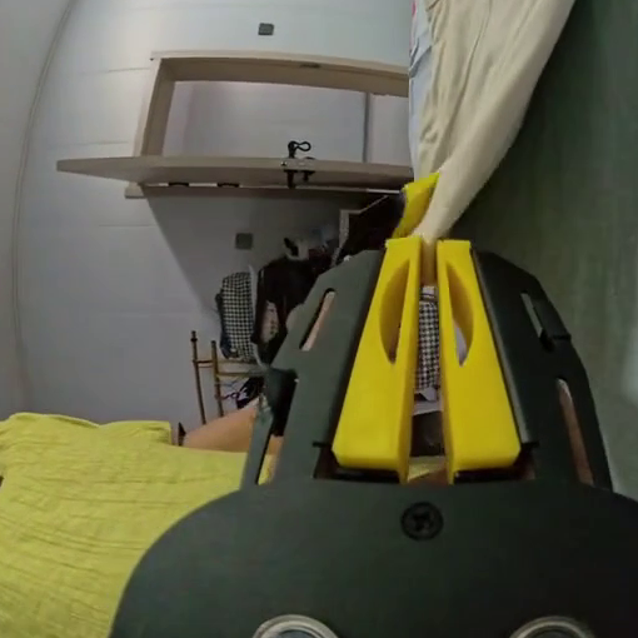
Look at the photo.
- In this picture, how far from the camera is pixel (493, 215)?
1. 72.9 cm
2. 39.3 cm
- 2. 39.3 cm
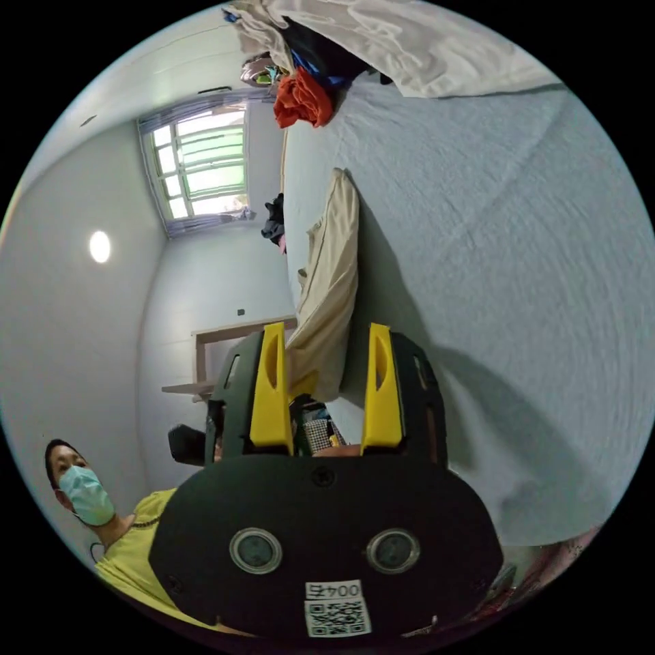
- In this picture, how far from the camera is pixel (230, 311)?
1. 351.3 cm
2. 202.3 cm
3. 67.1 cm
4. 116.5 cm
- 1. 351.3 cm
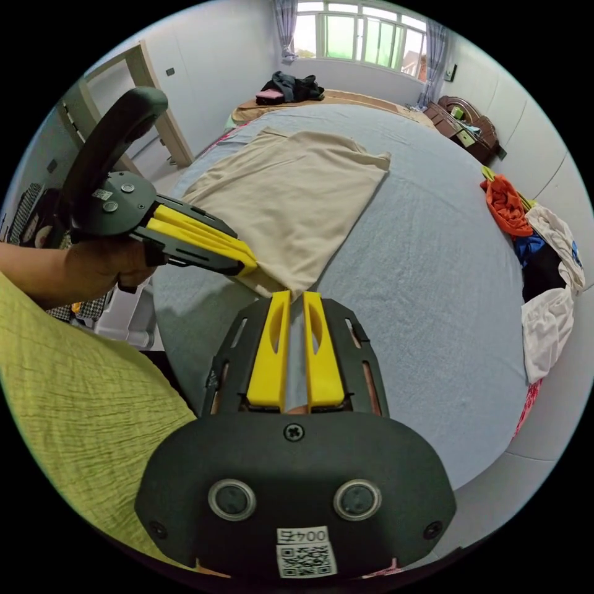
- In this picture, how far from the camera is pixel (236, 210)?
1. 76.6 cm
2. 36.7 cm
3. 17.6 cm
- 2. 36.7 cm
